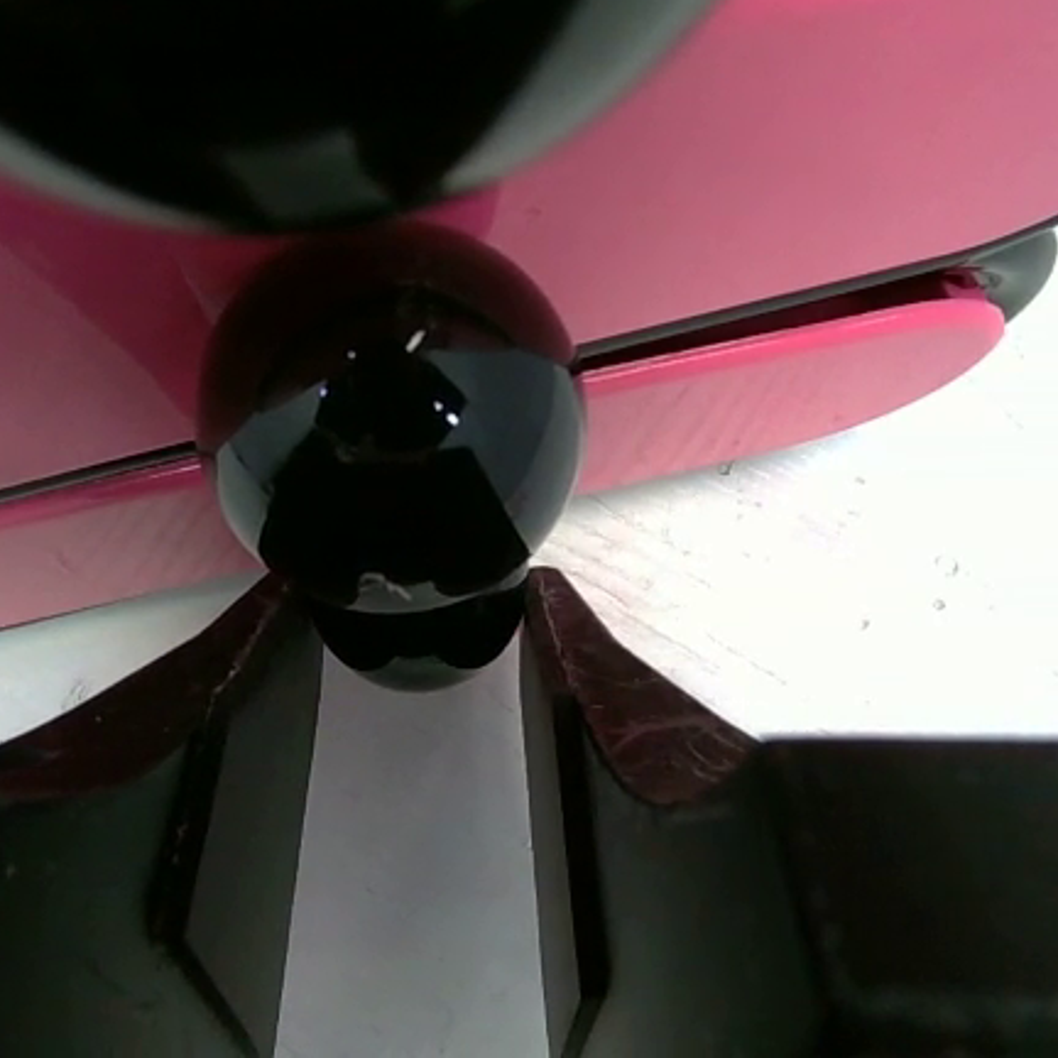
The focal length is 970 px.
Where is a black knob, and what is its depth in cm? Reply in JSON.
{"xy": [390, 439], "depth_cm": 7.0}
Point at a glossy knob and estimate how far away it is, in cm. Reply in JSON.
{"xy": [238, 55], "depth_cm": 4.7}
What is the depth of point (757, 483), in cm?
17.3
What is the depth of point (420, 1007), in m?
0.148
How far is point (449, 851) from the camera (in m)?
0.154
